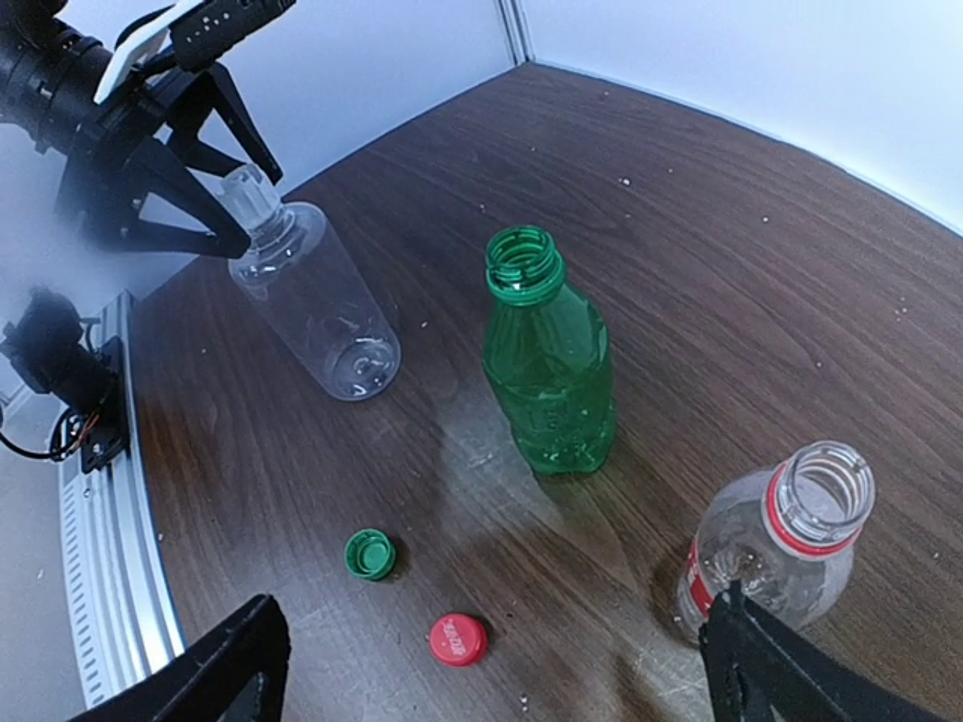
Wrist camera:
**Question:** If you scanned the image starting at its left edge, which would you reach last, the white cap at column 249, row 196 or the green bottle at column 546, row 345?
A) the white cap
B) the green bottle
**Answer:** B)

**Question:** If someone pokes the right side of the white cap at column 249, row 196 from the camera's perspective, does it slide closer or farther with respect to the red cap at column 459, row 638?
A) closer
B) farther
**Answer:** B)

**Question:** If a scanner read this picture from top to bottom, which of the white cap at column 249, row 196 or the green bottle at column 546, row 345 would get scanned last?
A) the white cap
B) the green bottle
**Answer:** B)

